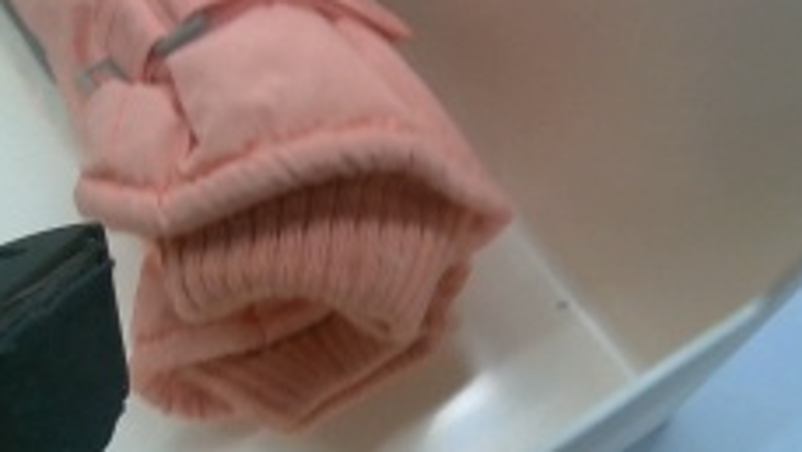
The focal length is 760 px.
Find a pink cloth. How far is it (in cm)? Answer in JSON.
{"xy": [278, 159], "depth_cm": 13.7}
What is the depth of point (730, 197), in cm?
16.3
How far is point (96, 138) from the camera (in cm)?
14.9
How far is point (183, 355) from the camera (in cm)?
17.1
